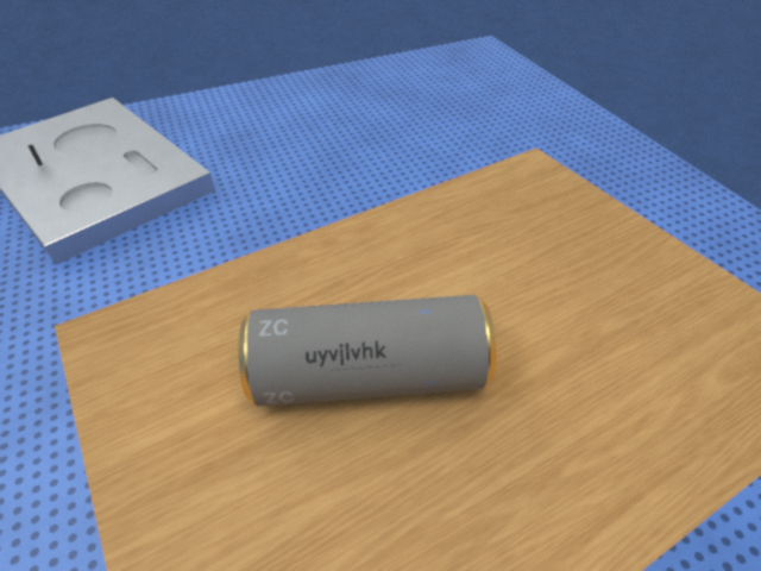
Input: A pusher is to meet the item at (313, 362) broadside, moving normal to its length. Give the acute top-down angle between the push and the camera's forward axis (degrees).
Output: 5°
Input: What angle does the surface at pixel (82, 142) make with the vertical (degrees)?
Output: 90°
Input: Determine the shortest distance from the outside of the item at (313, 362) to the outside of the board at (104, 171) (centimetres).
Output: 17 centimetres
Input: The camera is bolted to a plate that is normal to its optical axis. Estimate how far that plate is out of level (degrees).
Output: 45°
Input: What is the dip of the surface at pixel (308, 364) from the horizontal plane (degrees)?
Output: 50°
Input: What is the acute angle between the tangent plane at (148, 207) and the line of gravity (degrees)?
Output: 1°
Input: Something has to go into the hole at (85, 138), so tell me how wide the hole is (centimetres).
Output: 5 centimetres
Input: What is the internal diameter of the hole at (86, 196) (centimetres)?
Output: 4 centimetres
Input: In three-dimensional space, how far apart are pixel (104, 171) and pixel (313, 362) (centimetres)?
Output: 30 centimetres
